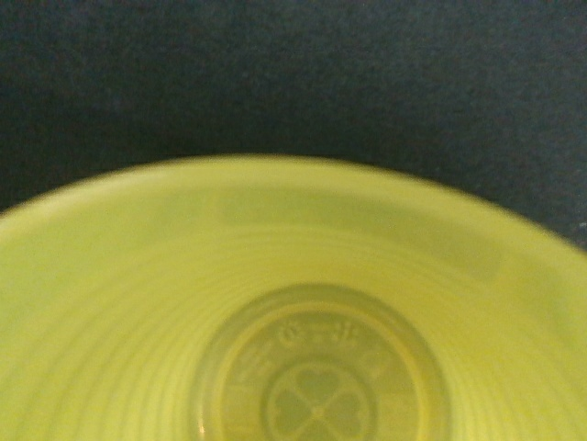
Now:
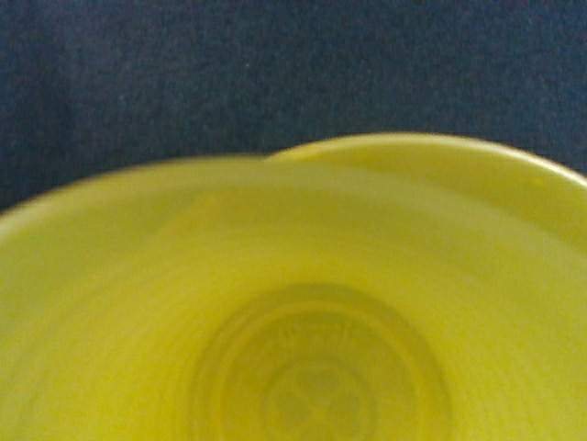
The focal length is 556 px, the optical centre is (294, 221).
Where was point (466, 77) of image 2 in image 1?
out of view
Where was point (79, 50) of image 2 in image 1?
out of view
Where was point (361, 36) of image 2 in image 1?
out of view
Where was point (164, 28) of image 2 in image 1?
out of view
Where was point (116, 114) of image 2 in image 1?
out of view
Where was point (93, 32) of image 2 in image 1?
out of view
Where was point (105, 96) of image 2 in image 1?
out of view
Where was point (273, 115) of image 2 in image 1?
out of view
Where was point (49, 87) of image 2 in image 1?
out of view
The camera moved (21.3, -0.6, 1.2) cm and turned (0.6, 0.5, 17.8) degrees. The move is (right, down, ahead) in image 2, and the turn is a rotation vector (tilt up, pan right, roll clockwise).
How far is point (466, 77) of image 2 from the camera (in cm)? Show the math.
Match in image 1: out of view, so can't triangulate
Estimated depth ≈ 13.3 cm
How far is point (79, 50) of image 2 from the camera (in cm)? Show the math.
Match in image 1: out of view, so can't triangulate
Estimated depth ≈ 13.4 cm
